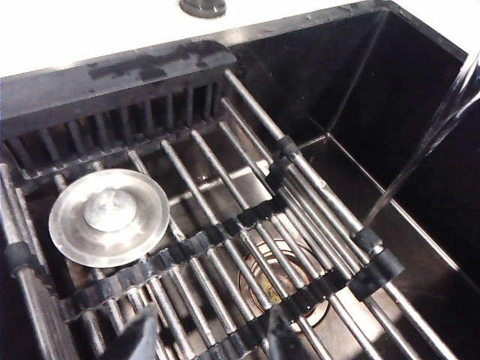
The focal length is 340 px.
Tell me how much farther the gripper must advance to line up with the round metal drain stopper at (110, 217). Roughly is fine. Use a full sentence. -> Along where the gripper points, the separation between its tips and the round metal drain stopper at (110, 217) is 14cm.
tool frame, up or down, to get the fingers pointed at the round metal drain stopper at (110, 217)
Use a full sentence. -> To aim directly at the round metal drain stopper at (110, 217), the end effector must shift, in its own frame, down.
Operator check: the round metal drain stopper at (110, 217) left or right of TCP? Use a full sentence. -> Relative to my fingers, the round metal drain stopper at (110, 217) is on my left.
